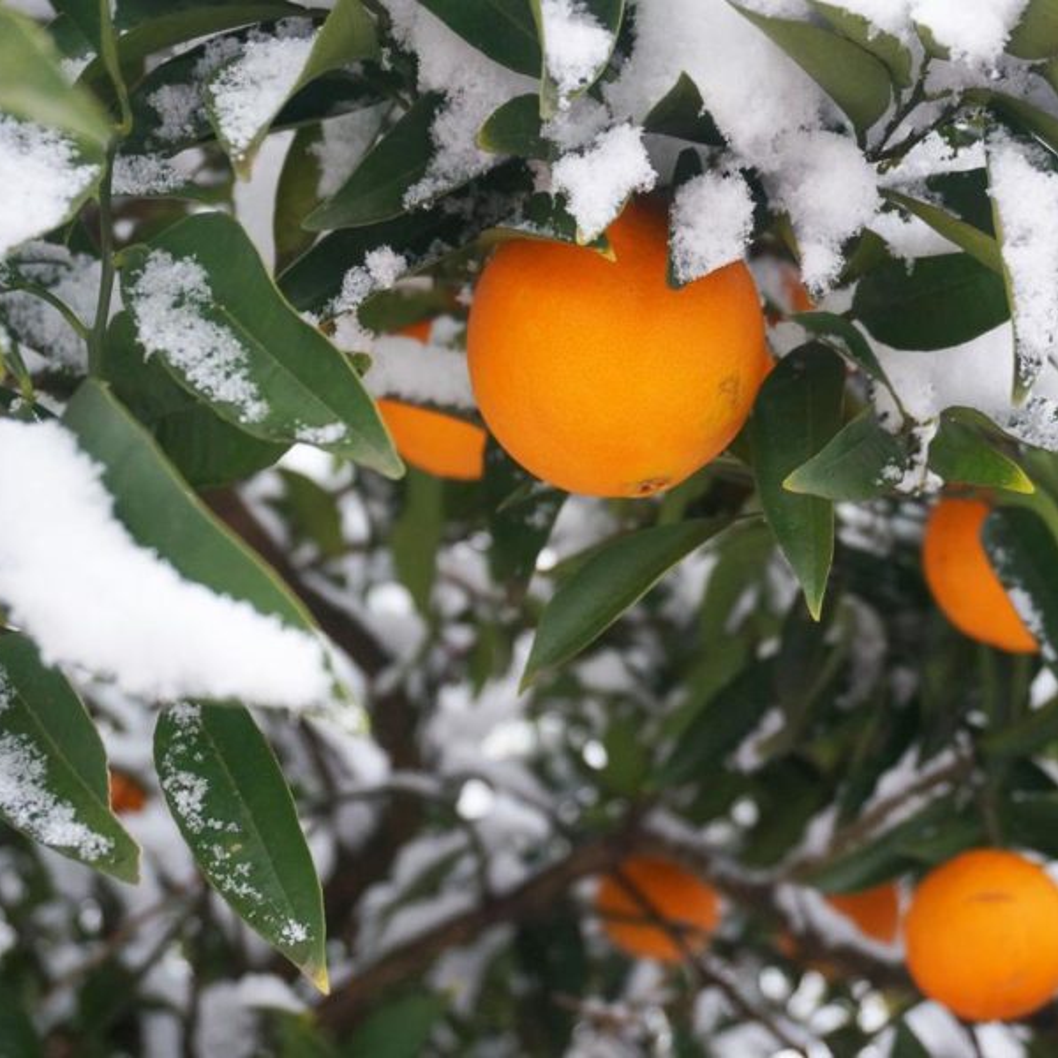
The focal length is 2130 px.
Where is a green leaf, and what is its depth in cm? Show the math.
Pixel: (244, 827)
Edges: (180, 704), (325, 990)
Apparent size = √((325 - 180)² + (990 - 704)²) = 321 px
Real size ≈ 7.8 cm
Depth = focal length × real size / apparent size = 2130 × 7.8 / 321 = 51.8 cm
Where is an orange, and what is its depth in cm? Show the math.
Pixel: (614, 358)
Edges: (469, 341), (762, 379)
Apparent size = √((762 - 469)² + (379 - 341)²) = 295 px
Real size ≈ 7.8 cm
Depth = focal length × real size / apparent size = 2130 × 7.8 / 295 = 56.3 cm
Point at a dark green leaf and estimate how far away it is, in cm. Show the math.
Pixel: (253, 344)
Edges: (136, 245), (397, 475)
Apparent size = √((397 - 136)² + (475 - 245)²) = 348 px
Real size ≈ 7.9 cm
Depth = focal length × real size / apparent size = 2130 × 7.9 / 348 = 48.4 cm
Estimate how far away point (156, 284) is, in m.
0.505
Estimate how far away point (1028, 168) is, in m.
0.524
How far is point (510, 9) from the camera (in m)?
0.543
